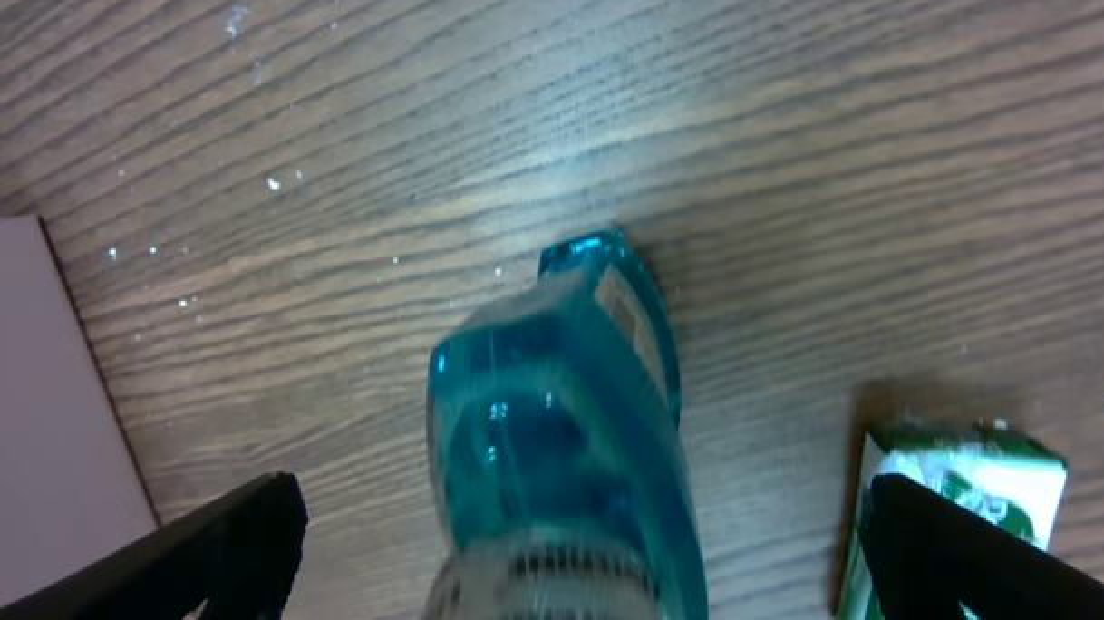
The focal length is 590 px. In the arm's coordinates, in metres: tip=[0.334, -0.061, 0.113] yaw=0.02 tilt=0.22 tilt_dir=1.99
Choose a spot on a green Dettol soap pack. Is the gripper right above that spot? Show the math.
Green Dettol soap pack: pixel (985, 466)
Spot straight below the gripper: (606, 313)
Error right in the image ≈ 0.121 m
Error up in the image ≈ -0.039 m
Image right, in the arm's axes = (cos(yaw), sin(yaw)) = (cos(0.02), sin(0.02)) = (1.000, 0.020)
Image up, in the arm's axes = (-sin(yaw), cos(yaw)) = (-0.020, 1.000)
Move = error right · image right + error up · image up = 0.121 · (1.000, 0.020) + (-0.039) · (-0.020, 1.000) = (0.122, -0.037) m
New position = tip + move = (0.334, -0.061) + (0.122, -0.037) = (0.456, -0.098) m
Distance to move = √(0.122² + (-0.037)²) = 0.127 m
Lined up (within 0.02 m)? 0.127 ≥ 0.02, so no
